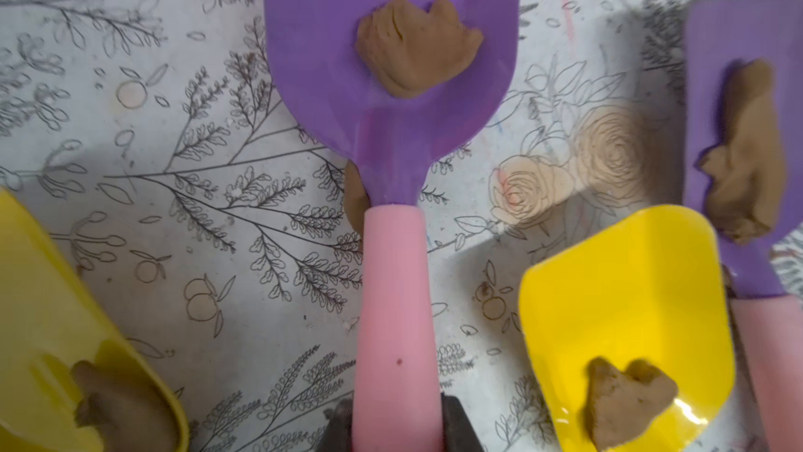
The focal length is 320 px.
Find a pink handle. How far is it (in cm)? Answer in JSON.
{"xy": [396, 423], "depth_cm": 7.2}
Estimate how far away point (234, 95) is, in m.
0.109
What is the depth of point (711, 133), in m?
0.120
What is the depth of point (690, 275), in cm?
10.4
